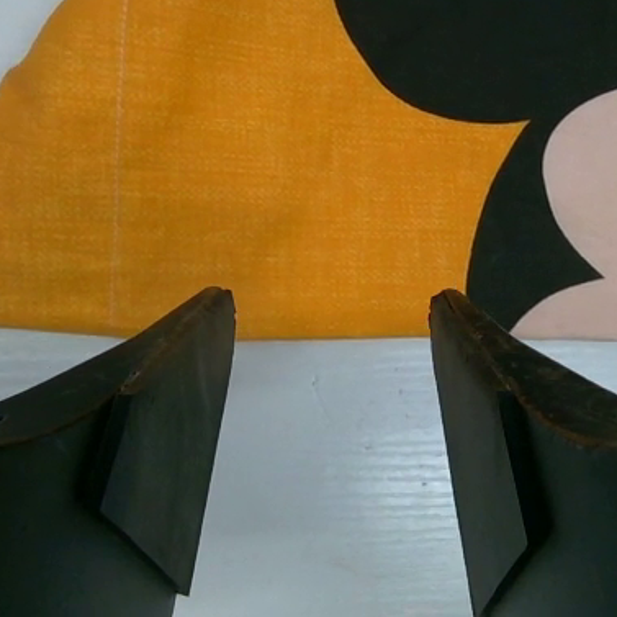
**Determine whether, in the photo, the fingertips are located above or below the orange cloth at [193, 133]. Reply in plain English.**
In the photo, the fingertips are below the orange cloth at [193, 133].

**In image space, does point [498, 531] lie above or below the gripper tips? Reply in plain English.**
In the image, point [498, 531] is below the gripper tips.

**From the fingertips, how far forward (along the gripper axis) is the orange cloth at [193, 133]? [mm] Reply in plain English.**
92 mm along the approach axis.

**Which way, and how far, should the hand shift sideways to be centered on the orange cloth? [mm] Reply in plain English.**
52 mm to the left.

